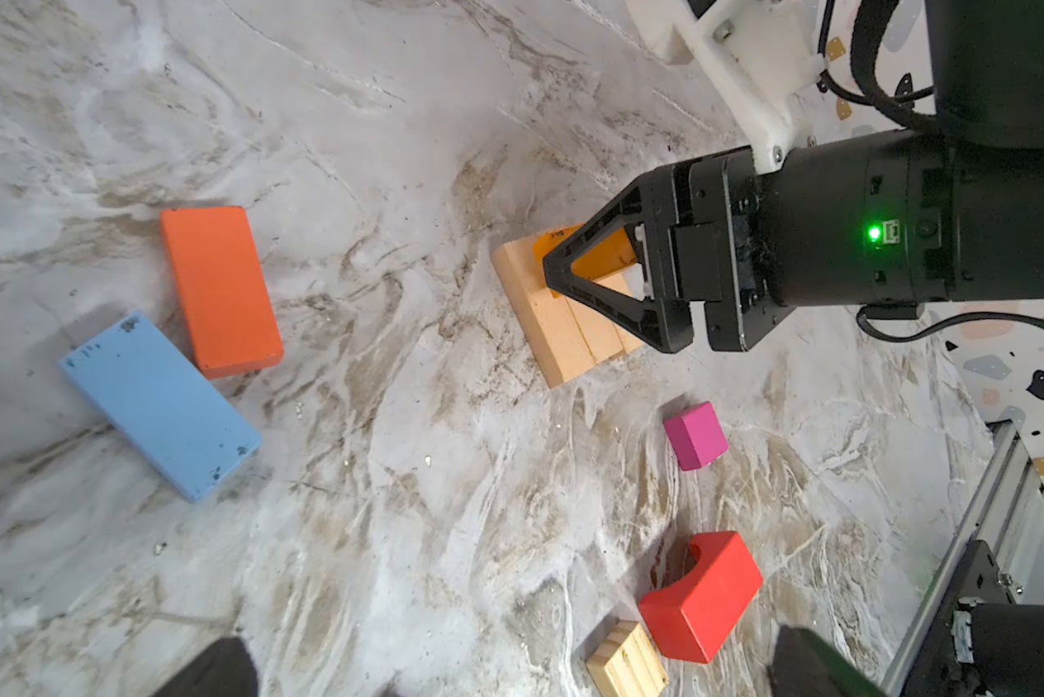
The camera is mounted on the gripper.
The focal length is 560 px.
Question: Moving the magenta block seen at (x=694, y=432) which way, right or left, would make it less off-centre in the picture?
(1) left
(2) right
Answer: 1

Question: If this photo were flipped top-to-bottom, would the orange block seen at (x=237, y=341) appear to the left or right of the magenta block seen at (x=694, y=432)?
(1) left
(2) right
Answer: 1

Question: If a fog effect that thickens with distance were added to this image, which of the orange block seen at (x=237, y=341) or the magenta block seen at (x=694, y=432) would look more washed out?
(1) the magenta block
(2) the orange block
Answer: 1

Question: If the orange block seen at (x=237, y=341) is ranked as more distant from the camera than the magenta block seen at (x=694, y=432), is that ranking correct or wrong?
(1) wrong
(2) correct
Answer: 1

